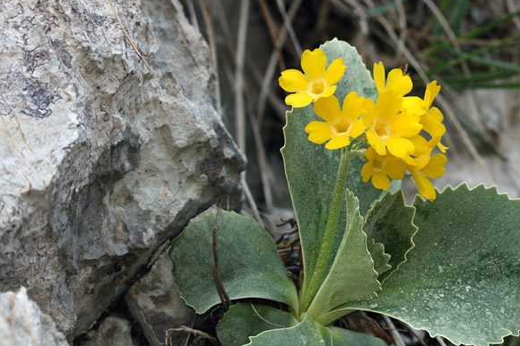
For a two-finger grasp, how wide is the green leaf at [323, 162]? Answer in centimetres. 3.4 centimetres
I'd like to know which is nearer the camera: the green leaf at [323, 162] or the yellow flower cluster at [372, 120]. The yellow flower cluster
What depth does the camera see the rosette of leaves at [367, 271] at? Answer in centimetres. 24.5 centimetres
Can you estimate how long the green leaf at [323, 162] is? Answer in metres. 0.077 metres
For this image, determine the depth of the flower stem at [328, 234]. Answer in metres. 0.259 metres
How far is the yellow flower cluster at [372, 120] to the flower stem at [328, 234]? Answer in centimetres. 4.2 centimetres
